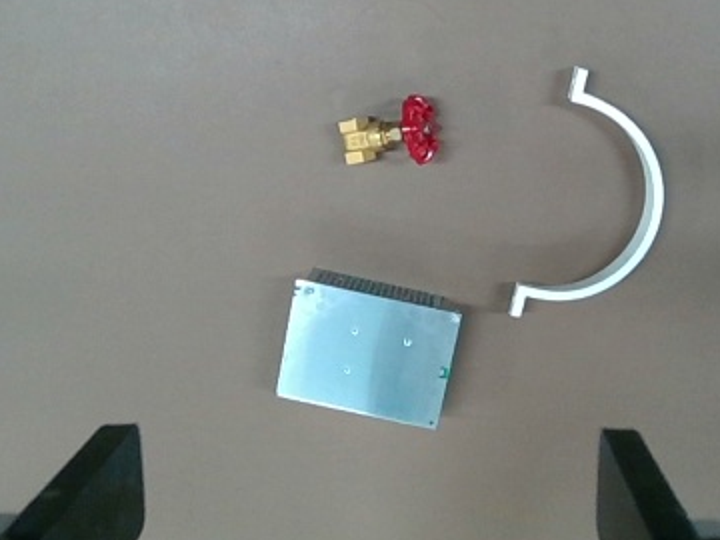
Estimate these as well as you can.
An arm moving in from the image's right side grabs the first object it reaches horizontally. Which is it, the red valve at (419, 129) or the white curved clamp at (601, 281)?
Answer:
the white curved clamp
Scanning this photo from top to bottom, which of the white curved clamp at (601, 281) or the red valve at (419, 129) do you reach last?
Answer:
the white curved clamp
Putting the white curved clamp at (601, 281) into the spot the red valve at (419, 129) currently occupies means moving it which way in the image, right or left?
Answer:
left
